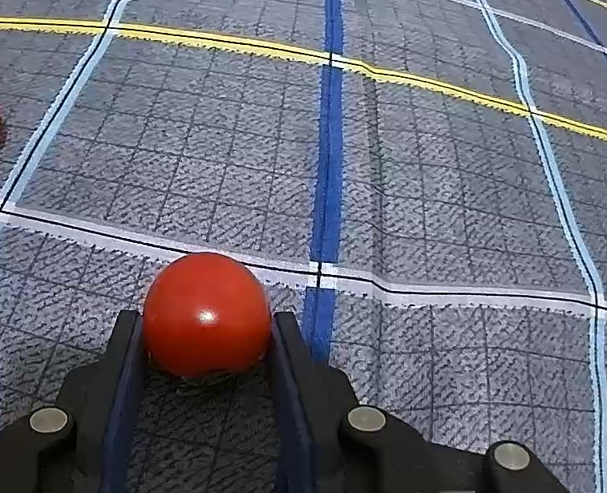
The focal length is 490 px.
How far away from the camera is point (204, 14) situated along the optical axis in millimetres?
216

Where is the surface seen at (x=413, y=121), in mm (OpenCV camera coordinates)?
(46, -50, 195)

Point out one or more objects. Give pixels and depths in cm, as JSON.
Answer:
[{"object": "red tomato", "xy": [206, 314], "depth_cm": 10.3}, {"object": "plaid cloth", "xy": [449, 154], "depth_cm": 18.7}]

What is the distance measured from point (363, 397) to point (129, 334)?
0.209 ft

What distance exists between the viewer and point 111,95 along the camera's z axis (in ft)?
0.574

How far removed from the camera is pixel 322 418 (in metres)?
0.085

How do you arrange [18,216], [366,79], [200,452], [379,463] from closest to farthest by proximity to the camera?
[379,463], [200,452], [18,216], [366,79]

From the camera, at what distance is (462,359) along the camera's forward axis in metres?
0.138

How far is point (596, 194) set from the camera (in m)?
0.195

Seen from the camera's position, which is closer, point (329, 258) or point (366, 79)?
point (329, 258)

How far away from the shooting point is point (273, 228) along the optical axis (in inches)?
6.03

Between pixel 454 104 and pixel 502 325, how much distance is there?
0.347 feet

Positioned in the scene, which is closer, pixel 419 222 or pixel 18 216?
pixel 18 216

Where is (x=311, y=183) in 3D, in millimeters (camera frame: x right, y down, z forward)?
(3, -21, 166)

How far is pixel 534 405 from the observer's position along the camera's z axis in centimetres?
13.4

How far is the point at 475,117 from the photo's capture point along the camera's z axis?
8.08 inches

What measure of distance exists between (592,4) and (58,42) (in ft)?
1.396

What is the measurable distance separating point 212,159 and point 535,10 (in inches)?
11.00
